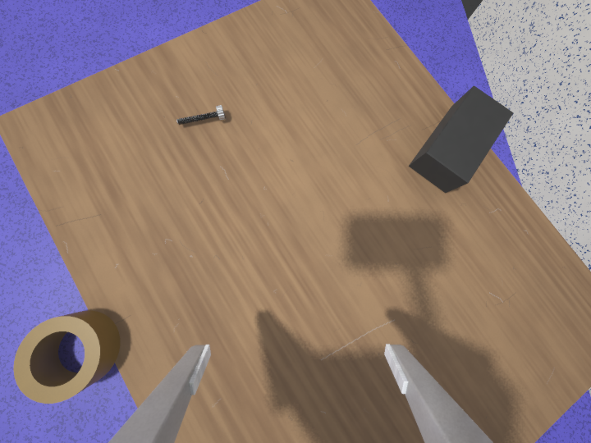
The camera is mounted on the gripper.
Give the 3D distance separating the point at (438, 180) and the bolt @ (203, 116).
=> About 8.0 inches
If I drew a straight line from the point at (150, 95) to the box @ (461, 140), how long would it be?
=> About 10.3 inches
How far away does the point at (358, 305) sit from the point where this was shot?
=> About 7.2 inches
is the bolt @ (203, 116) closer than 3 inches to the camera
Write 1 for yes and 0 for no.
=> 0
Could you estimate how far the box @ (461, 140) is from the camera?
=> About 7.3 inches
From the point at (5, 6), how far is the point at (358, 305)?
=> About 16.2 inches
